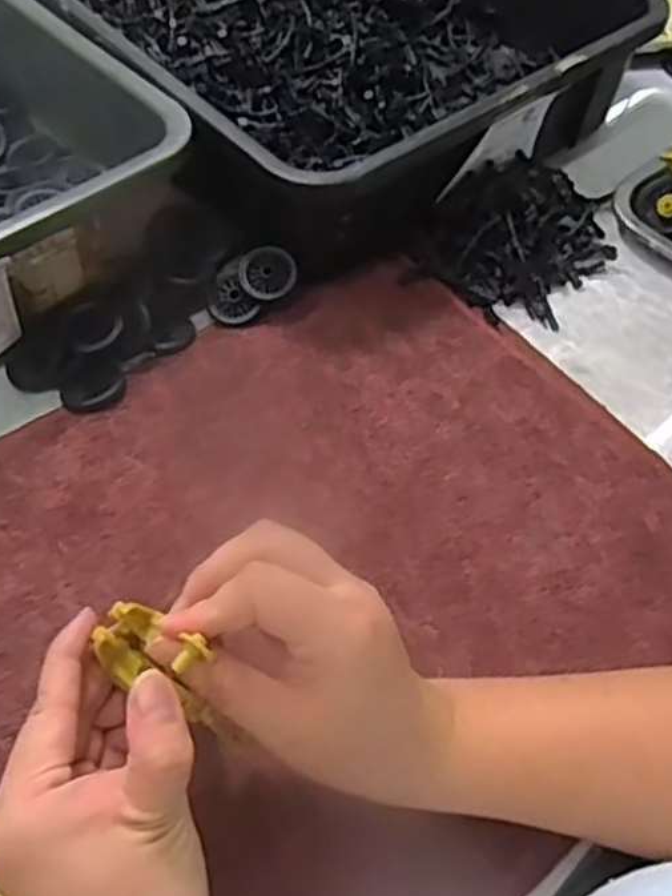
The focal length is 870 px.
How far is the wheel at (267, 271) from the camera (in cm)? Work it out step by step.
Opposite edges: (237, 274), (298, 274)
Actual size ≈ 3.8 cm
Size in pixels = 298 − 237 = 61 px
Distance from the camera = focal length × actual size ÷ size in pixels = 870 × 3.8 ÷ 61 = 54.2 cm
